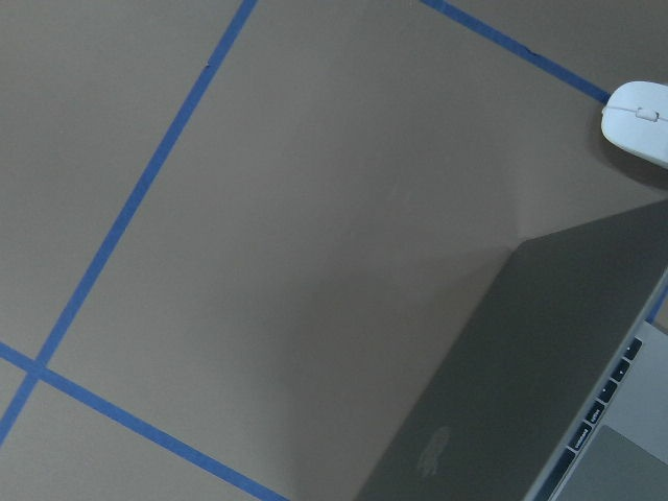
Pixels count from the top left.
From the lens, pixel <436, 466> is about 26.2 cm away.
In terms of distance to the camera, between pixel <549, 445> and pixel <433, 128> the larger belongs to pixel <433, 128>.
The distance between the camera and pixel <620, 307> comes out to 18.9 cm.
From the viewpoint of this photo, pixel <640, 48> is 39.3 cm away.
The camera sees pixel <109, 254> at a depth of 37.5 cm.
